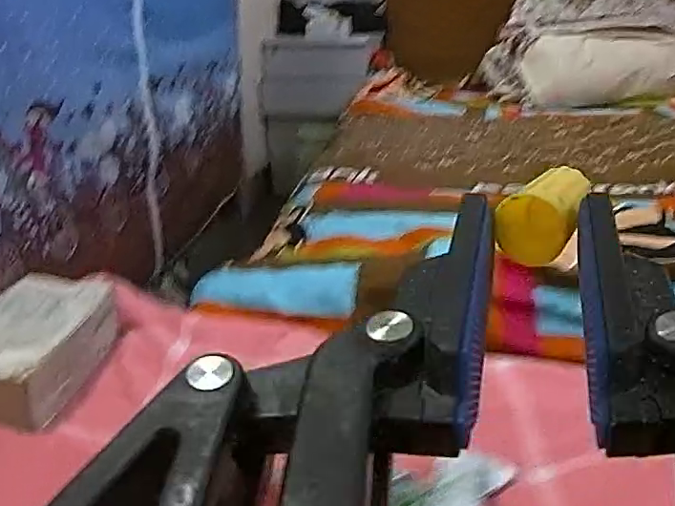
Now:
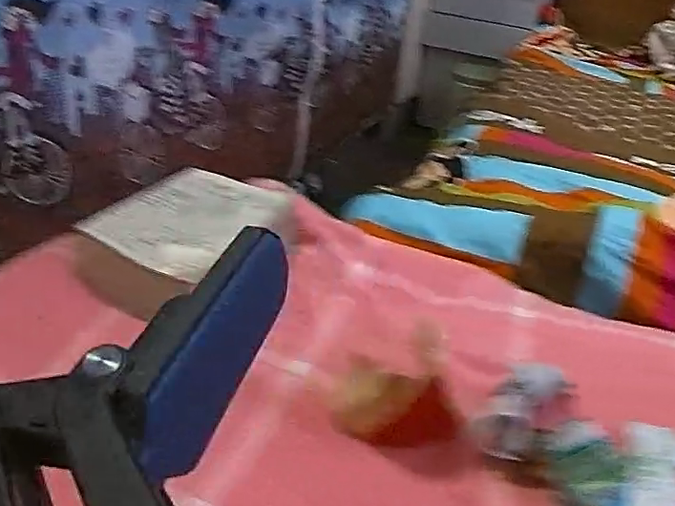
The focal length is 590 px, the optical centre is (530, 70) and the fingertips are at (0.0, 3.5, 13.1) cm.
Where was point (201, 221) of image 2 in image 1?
[33, 325]
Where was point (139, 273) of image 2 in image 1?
out of view
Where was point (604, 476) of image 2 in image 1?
out of view
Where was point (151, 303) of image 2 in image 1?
out of view
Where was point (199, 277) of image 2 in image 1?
[32, 377]
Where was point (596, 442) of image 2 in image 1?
[404, 477]
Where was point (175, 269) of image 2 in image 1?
[11, 373]
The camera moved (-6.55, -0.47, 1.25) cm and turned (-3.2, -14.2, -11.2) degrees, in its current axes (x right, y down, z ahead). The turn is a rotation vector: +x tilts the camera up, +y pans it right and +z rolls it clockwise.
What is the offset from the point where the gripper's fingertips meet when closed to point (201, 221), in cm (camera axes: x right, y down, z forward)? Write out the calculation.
In image 1: (33, 325)
Lens distortion: too large to triangulate
Depth ≈ 29.8 cm
Right of the camera ≈ -19.2 cm
Down from the camera ≈ 8.9 cm
From the fingertips = (right, down, depth) − fingertips = (-19.2, 8.9, 29.8) − (0.0, 3.5, 13.1) = (-19.2, 5.4, 16.7) cm
Would the fingertips close on that exact spot? no
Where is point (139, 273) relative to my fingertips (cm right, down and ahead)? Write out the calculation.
In image 1: out of view, so can't triangulate
Depth ≈ 24.2 cm
Right of the camera ≈ -20.2 cm
Down from the camera ≈ 10.5 cm
From the fingertips = (right, down, depth) − fingertips = (-20.2, 10.5, 24.2) − (0.0, 3.5, 13.1) = (-20.2, 7.0, 11.1) cm
Would the fingertips close on that exact spot? no
